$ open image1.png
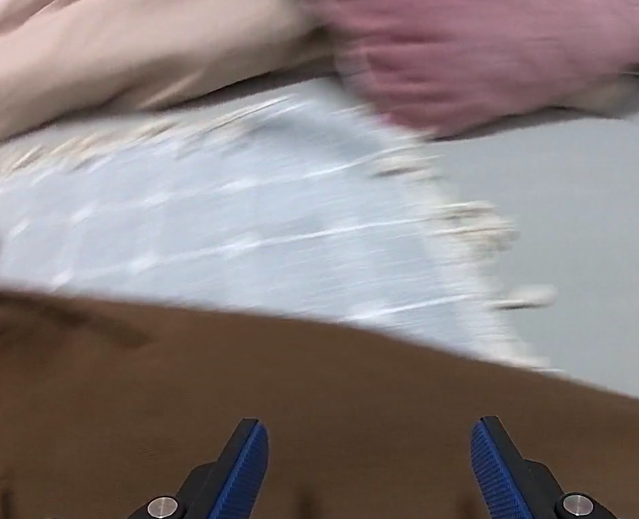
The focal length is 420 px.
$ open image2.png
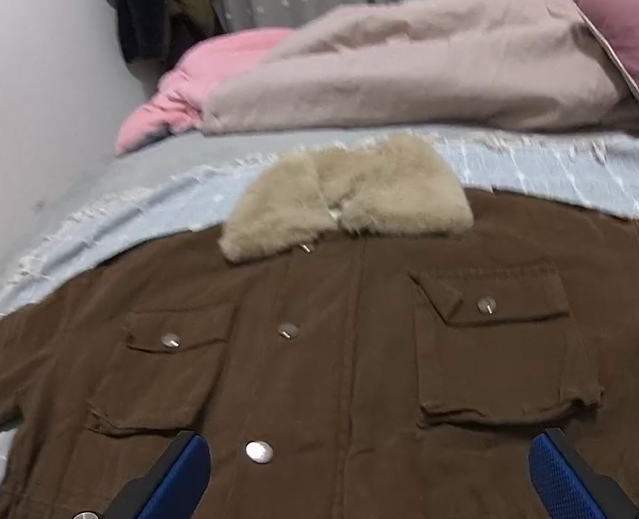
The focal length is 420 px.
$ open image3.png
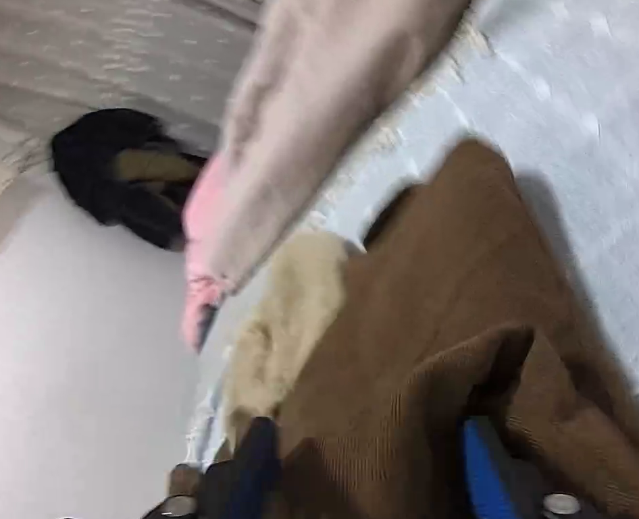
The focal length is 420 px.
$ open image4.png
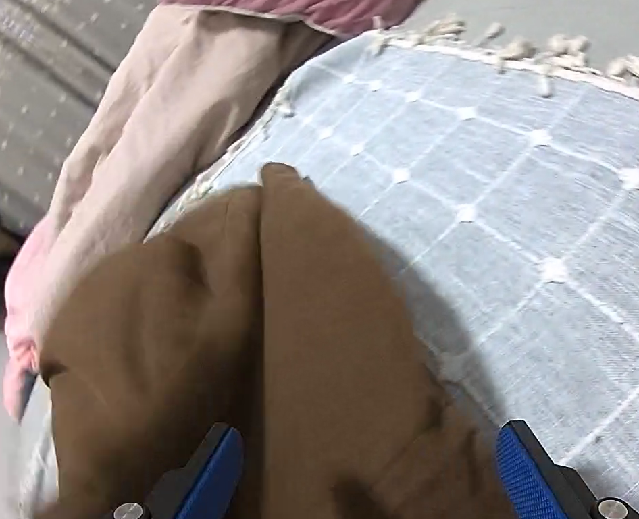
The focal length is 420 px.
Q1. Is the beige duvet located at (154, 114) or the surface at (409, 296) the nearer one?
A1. That would be the surface at (409, 296).

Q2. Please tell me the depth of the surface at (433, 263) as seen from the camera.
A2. Approximately 23.6 cm.

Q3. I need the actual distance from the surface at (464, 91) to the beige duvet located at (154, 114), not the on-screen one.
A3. My estimate is 51.7 cm.

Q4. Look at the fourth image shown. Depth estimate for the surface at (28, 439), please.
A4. Depth: 71.6 cm.

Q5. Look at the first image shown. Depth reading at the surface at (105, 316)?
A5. Maybe 20.4 cm.

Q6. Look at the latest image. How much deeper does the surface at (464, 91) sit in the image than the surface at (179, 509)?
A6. Roughly 23.8 cm.

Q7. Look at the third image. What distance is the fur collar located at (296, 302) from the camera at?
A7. It's roughly 39.3 cm from the lens.

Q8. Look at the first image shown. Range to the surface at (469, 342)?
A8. About 22.8 cm.

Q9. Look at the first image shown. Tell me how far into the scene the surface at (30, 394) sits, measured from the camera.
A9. About 17.5 cm.

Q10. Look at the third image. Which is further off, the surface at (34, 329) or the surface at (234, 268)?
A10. The surface at (34, 329) is farther.

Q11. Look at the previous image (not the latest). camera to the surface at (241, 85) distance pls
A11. The surface at (241, 85) sits about 78.1 cm away.

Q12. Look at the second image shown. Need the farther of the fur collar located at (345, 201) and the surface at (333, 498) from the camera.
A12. It's the fur collar located at (345, 201).

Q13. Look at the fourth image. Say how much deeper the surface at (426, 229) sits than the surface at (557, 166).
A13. Just about 4.2 cm.

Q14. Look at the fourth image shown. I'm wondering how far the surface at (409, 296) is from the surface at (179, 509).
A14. My estimate is 18.4 cm.

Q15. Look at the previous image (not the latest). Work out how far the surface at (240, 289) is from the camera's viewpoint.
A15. 94.4 cm, roughly.

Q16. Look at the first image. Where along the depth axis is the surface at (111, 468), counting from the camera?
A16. Roughly 15.4 cm.

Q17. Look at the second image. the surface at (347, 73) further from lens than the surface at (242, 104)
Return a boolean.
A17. false

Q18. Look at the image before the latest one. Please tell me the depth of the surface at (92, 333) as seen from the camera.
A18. Maybe 176.7 cm.

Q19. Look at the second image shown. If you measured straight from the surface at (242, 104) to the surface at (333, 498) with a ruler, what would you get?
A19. 79.2 cm

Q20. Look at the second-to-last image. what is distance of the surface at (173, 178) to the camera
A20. I'd say 212.0 cm.

